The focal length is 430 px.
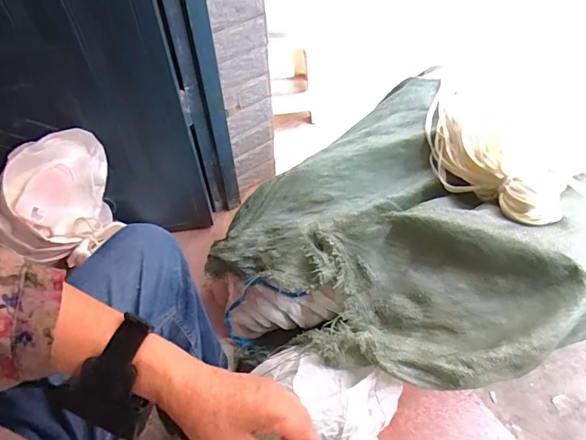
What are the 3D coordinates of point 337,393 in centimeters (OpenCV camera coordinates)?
(5.7, 22.0, 55.1)

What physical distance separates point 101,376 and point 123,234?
0.861ft

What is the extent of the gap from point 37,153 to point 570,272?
87.6 centimetres

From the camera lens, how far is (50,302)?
0.294 m

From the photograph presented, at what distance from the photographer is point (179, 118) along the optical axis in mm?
816

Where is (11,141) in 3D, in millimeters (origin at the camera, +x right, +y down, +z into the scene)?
(-506, -141, 778)

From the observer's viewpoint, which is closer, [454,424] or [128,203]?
[454,424]

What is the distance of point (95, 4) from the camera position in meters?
0.627

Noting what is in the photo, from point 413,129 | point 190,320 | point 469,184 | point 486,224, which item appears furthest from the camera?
point 413,129

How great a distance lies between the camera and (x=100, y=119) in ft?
2.573

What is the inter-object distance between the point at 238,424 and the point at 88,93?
639mm

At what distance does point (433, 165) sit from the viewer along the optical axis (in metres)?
0.813

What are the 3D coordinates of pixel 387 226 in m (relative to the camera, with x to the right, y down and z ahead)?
(0.163, 0.011, 0.747)

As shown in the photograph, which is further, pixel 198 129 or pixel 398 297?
pixel 198 129

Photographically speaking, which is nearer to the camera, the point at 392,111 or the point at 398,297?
the point at 398,297

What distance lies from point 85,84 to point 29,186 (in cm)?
21.1

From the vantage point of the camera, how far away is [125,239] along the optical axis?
532 millimetres

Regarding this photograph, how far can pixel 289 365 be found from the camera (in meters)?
0.577

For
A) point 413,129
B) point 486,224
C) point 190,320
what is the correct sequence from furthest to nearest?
point 413,129 → point 486,224 → point 190,320

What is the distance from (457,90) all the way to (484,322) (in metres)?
0.454

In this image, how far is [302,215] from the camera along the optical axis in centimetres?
83.4

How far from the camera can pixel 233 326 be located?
872 mm

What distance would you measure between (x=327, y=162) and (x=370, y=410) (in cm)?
45.9
